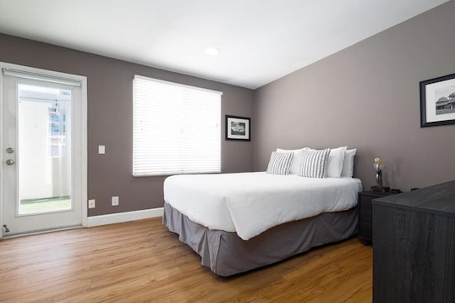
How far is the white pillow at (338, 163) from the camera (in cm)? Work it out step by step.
Opposite edges: (338, 147), (332, 177)
Actual size ≈ 40.5 cm
Size in the image = √((338 − 332)² + (177 − 147)²) = 31 px
Focal length ≈ 220 px
Distance from the camera = focal length × actual size / size in the image = 220 × 40.5 / 31 = 287.4 cm
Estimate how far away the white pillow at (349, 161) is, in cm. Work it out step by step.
Opposite edges: (351, 148), (347, 177)
Actual size ≈ 38.8 cm
Size in the image = √((351 − 347)² + (177 − 148)²) = 29 px
Distance from the camera = focal length × actual size / size in the image = 220 × 38.8 / 29 = 294.3 cm
